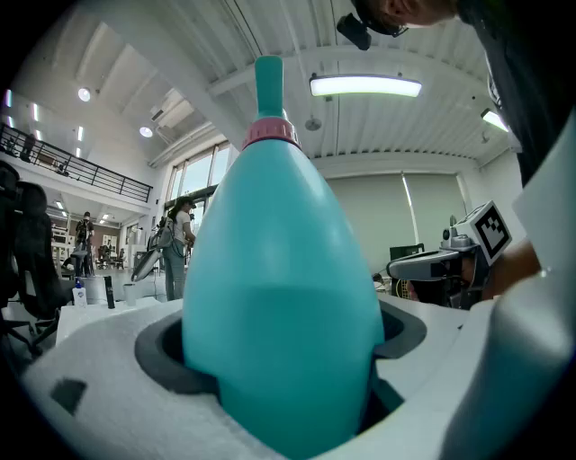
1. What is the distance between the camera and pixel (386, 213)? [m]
2.381
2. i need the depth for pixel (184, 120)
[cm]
325.6
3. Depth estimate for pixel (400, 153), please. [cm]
209.4
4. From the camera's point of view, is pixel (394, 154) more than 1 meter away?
yes
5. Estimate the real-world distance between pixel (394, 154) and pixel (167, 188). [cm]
738.9
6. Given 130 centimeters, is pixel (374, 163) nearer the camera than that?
no
